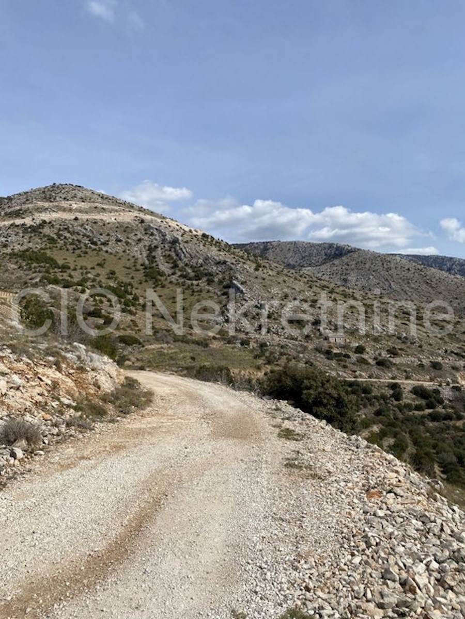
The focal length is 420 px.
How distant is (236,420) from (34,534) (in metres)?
10.3

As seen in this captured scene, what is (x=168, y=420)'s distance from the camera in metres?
16.1

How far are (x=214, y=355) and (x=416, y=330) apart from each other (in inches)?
1383

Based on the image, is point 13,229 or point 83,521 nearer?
point 83,521

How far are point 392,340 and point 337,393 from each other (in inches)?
1334

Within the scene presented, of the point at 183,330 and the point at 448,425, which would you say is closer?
the point at 448,425

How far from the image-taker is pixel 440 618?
19.5 feet

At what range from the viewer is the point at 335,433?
52.3 feet

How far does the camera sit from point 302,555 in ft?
23.7

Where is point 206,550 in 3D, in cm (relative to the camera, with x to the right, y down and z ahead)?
(-45, 413, 725)

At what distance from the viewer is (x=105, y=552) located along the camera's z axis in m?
6.93

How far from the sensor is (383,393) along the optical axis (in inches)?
1362

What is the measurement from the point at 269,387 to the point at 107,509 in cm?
1593

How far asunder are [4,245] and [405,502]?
2742 inches

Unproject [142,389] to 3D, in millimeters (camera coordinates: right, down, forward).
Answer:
(-4420, 3962, 20875)

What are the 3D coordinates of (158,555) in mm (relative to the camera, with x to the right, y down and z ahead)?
(-1217, 4041, 6949)

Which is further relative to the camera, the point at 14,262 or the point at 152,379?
the point at 14,262

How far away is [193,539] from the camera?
7531 millimetres

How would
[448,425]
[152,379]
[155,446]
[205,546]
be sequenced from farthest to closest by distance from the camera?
[448,425] > [152,379] > [155,446] > [205,546]

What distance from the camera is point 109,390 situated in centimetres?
1756

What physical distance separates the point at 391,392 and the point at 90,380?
27.2 m

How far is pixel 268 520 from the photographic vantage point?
8.52 m

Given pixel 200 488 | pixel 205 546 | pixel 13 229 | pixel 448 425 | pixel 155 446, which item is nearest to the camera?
pixel 205 546
